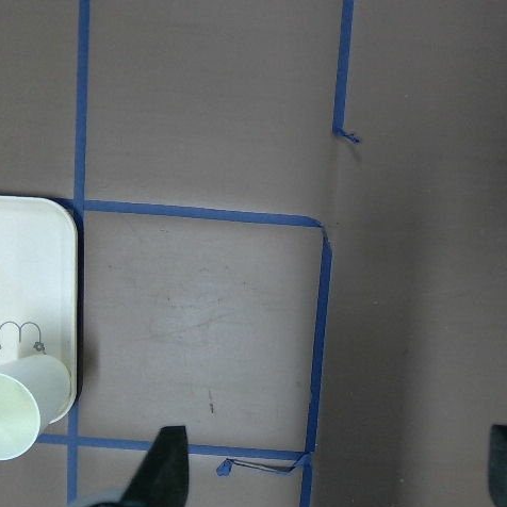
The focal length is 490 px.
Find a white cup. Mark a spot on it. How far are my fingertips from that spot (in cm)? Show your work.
Where the fingertips would meet: at (343, 434), depth ≈ 16.0 cm
White cup: at (15, 398), depth ≈ 48.2 cm
Forward = object depth − fingertip depth = 48.2 − 16.0 = 32.2 cm
Right of the fingertips ≈ -29.6 cm
Down from the fingertips ≈ 8.1 cm
Distance = √(forward² + right² + down²) = √(32.2² + (-29.6)² + 8.1²) = 44.5 cm
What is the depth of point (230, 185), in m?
0.47
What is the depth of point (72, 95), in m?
0.46
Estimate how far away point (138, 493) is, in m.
0.11
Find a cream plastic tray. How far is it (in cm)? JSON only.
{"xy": [19, 240], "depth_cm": 47.5}
